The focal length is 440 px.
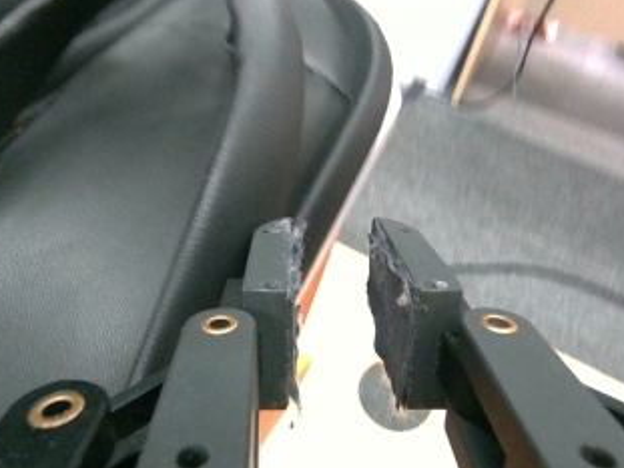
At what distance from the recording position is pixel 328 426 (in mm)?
278

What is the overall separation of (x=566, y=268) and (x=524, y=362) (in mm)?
1235

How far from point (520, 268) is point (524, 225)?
140mm

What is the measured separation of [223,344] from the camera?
0.064 m

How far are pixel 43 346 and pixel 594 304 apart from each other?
1234mm

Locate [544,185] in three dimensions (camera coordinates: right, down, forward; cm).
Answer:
(67.3, -14.0, 128.2)

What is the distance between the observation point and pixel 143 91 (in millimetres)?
183

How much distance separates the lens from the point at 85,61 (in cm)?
18.7

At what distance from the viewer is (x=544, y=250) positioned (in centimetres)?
115.7

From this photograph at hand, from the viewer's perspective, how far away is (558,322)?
41.22 inches

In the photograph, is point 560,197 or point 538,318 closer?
point 538,318

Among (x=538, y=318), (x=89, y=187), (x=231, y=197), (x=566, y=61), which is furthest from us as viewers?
(x=566, y=61)

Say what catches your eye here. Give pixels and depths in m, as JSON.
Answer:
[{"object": "black sandal", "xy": [75, 193], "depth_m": 0.160}]

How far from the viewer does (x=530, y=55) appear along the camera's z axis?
165.3 centimetres

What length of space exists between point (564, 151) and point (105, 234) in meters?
1.509

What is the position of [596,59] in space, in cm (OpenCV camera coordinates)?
(107.0, -65.8, 166.6)

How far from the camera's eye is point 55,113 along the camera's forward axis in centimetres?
17.9

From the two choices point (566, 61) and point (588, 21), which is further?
point (566, 61)
